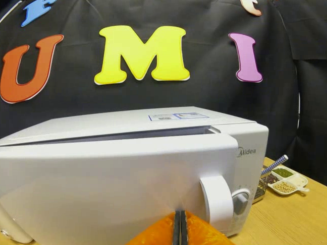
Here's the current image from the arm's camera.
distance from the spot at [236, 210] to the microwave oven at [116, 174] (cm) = 16.6
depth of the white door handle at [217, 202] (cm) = 11.1
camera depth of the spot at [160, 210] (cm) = 12.9
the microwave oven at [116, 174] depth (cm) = 11.9
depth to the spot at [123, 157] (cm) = 11.8
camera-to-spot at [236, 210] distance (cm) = 16.8
